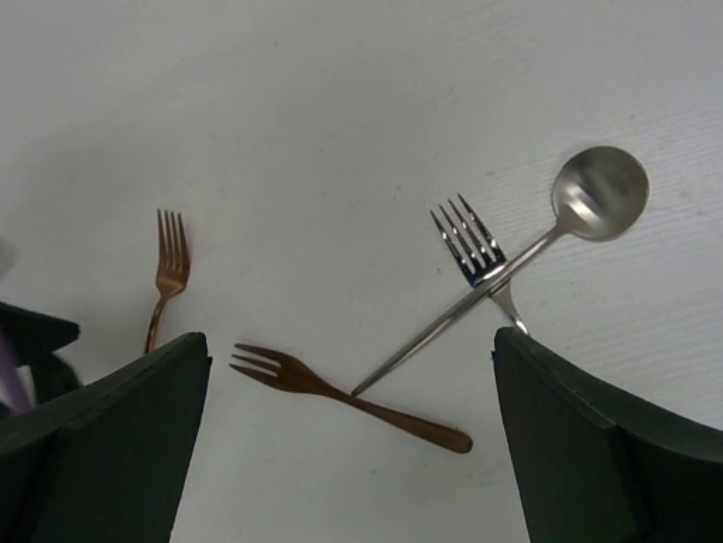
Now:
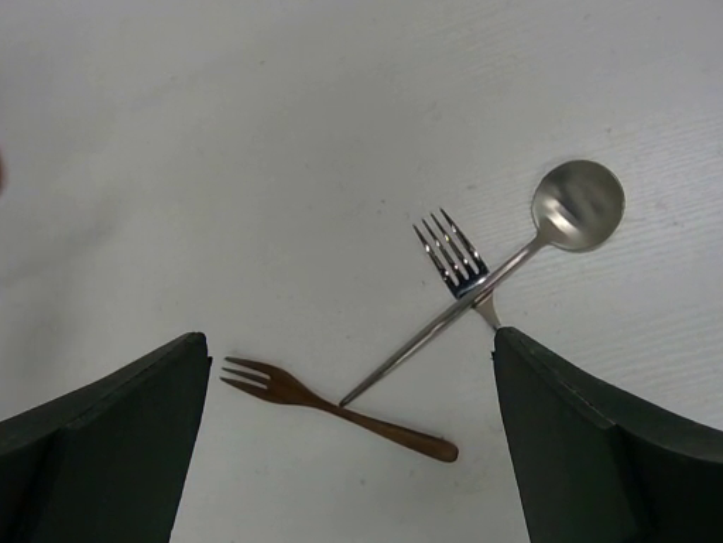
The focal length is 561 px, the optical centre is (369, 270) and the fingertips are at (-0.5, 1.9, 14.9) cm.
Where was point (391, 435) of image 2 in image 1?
[404, 425]
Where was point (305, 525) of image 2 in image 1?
[315, 515]
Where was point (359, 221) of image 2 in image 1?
[374, 207]
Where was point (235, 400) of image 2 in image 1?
[244, 388]
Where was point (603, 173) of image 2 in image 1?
[627, 160]
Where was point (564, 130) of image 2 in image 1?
[586, 116]
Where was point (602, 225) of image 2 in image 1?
[624, 214]
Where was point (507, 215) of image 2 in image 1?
[527, 202]
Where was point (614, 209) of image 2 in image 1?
[638, 198]
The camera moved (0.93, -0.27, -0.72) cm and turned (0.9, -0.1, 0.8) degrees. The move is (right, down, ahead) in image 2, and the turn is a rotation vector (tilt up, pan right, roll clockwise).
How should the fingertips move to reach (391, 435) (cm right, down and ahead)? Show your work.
Same point in image 1: (404, 425)
Lens distortion: small
With the camera's turn undone = (404, 425) rotated by (-0.9, 0.1, -0.8) degrees = (407, 434)
Disparity in x = 407 - 391 = 16 px
Pixels from centre = 407 - 369 = 38 px
Depth = (focal length * move right - pixels from centre * move ahead) / disparity = (561 * 0.93 - 38 * (-0.72)) / 16 = (521.73 - (-27.36)) / 16 = 549.09 / 16 = 34.3 cm
Right of the camera = (x - centre x) * depth / focal length = (391 - 369) * 34.3 / 561 = 1.3 cm
Down from the camera = (y - centre y) * depth / focal length = (435 - 270) * 34.3 / 561 = 10.1 cm
From the fingertips = (right, down, depth) - fingertips = (1.3, 10.1, 34.3) - (-0.5, 1.9, 14.9) = (1.8, 8.2, 19.4) cm
Between the fingers? no
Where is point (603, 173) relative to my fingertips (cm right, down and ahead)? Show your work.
Same point in image 1: (627, 160)
Lens distortion: small
With the camera's turn undone = (627, 160) rotated by (-0.9, 0.1, -0.8) degrees = (626, 165)
Disparity in x = 626 - 603 = 23 px
Pixels from centre = 626 - 369 = 257 px
Depth = (focal length * move right - pixels from centre * move ahead) / disparity = (561 * 0.93 - 257 * (-0.72)) / 23 = (521.73 - (-185.04)) / 23 = 706.77 / 23 = 30.7 cm
Right of the camera = (x - centre x) * depth / focal length = (603 - 369) * 30.7 / 561 = 12.8 cm
Down from the camera = (y - centre y) * depth / focal length = (173 - 270) * 30.7 / 561 = -5.3 cm
From the fingertips = (right, down, depth) - fingertips = (12.8, -5.3, 30.7) - (-0.5, 1.9, 14.9) = (13.3, -7.2, 15.8) cm
Between the fingers? no
